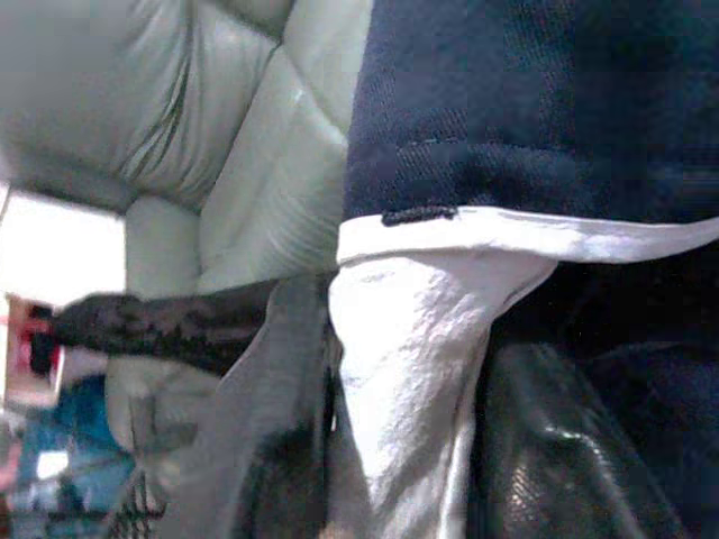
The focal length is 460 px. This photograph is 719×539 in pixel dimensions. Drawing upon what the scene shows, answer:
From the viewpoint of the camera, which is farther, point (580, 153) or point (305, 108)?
point (305, 108)

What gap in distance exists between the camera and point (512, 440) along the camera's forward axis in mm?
60

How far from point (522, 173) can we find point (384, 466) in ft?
0.150

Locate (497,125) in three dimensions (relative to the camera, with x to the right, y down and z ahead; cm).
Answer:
(1.9, -2.0, 6.4)

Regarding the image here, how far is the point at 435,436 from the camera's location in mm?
66

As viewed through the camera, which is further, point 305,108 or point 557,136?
point 305,108

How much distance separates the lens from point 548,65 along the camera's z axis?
0.063m

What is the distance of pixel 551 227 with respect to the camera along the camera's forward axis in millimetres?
61

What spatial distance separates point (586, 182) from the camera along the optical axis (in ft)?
0.209

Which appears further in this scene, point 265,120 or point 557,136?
point 265,120

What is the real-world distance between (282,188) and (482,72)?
0.784 m

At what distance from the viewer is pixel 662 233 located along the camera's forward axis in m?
0.065

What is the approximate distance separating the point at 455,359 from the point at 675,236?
0.120 ft

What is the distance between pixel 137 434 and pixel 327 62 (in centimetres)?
89.2

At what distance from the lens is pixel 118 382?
0.992m

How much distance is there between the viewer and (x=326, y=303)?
0.248ft

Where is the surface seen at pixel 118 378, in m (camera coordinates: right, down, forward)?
(-0.540, 0.244, 0.993)

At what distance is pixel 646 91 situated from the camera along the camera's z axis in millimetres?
64

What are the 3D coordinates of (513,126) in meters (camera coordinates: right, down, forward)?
(0.021, -0.020, 0.064)

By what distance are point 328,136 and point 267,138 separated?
22.4 centimetres
